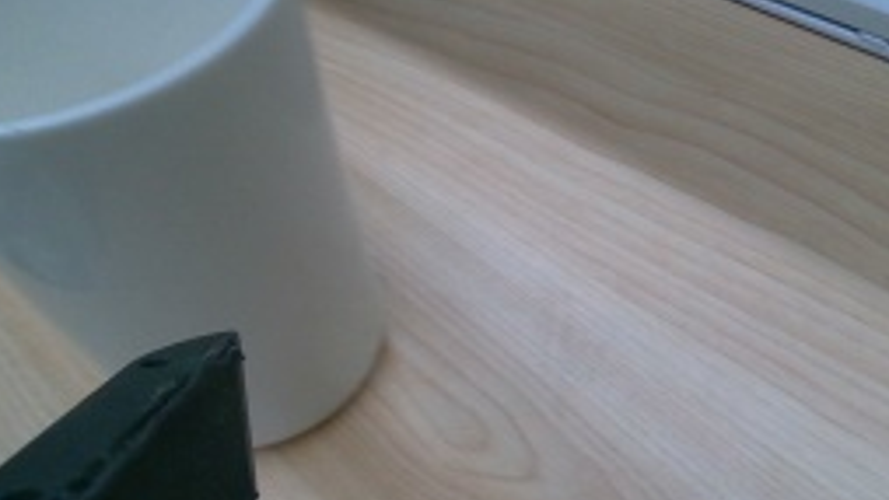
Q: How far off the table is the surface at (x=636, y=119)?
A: 0.0 cm
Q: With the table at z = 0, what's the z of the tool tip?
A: 7.2 cm
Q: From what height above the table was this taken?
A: 16.6 cm
